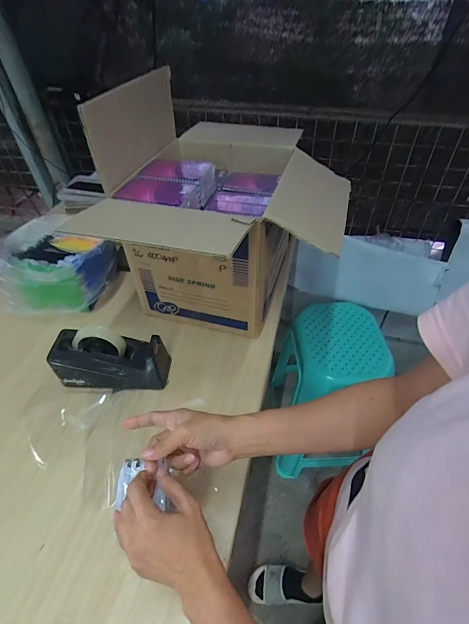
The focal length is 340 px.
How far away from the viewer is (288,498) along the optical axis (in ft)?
4.420

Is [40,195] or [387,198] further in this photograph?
[40,195]

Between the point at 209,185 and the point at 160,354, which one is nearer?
the point at 160,354

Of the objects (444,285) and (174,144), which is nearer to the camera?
(174,144)

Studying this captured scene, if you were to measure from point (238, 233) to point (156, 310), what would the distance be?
34.3 centimetres

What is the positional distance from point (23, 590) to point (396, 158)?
4.415 feet

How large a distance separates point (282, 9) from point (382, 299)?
0.925m

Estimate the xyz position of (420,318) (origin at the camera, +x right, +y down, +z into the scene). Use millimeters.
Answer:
(161, 6, 294)

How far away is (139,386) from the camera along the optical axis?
0.668 m

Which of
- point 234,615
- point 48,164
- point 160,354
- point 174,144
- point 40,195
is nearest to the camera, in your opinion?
point 234,615

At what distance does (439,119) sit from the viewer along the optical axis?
0.996m

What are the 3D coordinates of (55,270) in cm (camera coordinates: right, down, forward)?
(-38.9, -9.0, 73.9)

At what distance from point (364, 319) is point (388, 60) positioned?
791 mm

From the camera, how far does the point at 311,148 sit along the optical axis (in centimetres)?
110.7

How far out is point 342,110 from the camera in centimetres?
98.6

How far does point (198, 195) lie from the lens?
2.163ft

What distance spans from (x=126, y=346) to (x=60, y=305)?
250 mm

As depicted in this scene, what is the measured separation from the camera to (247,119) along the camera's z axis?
1.046 m

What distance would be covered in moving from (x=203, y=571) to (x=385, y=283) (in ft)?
3.626

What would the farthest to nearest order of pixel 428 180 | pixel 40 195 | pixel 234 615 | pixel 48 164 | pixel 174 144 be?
1. pixel 40 195
2. pixel 48 164
3. pixel 428 180
4. pixel 174 144
5. pixel 234 615

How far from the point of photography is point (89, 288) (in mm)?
780

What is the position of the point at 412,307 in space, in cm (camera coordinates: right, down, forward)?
(65.6, -1.6, 125.0)

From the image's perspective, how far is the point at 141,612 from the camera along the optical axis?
1.418ft
